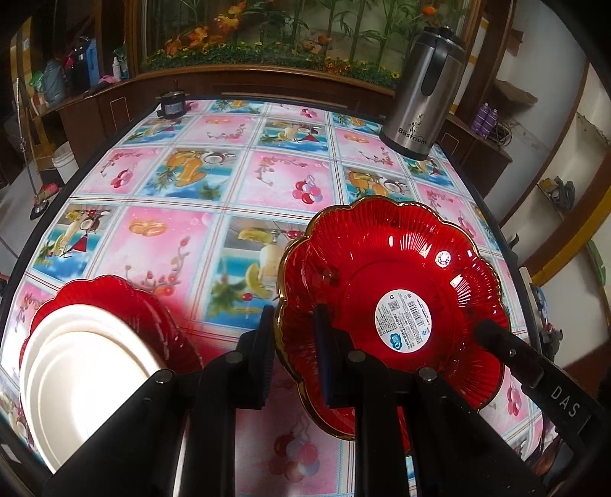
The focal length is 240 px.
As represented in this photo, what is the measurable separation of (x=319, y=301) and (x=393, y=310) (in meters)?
0.050

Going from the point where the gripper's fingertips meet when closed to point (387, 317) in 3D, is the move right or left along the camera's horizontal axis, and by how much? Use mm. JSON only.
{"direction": "right", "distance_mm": 59}

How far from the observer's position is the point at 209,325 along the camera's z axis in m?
0.189

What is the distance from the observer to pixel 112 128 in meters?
0.963

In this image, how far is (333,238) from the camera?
14.6cm

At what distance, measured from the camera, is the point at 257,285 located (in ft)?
0.721

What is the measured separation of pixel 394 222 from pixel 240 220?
0.171 m

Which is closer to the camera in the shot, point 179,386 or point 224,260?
point 179,386

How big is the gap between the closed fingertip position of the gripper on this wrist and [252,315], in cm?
8.3

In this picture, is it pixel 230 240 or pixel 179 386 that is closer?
pixel 179 386

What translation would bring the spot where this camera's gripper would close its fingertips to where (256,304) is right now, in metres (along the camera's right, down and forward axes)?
(-0.033, 0.014, 0.078)

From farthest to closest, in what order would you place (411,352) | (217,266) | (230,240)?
(230,240)
(217,266)
(411,352)

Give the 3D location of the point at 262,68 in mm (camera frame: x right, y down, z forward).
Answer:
(-156, -901, 905)

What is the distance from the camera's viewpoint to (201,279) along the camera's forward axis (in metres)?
0.214

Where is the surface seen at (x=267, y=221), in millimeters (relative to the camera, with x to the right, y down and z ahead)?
(-30, -33, 267)

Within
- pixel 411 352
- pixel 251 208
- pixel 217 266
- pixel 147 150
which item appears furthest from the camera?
pixel 147 150

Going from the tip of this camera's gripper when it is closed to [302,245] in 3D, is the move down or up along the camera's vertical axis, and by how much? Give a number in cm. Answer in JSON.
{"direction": "up", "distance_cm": 3.8}

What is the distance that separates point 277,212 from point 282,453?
25.1 centimetres

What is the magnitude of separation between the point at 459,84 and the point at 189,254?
0.567m

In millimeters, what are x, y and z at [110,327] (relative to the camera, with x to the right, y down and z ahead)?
(-114, 48, 108)

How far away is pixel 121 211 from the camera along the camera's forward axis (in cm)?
24.7

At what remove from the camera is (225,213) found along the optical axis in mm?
267

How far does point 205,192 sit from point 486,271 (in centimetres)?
31.4

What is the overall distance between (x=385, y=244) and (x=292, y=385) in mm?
132

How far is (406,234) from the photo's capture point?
0.526 feet

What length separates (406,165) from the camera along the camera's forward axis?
16.34 inches

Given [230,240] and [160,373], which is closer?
[160,373]
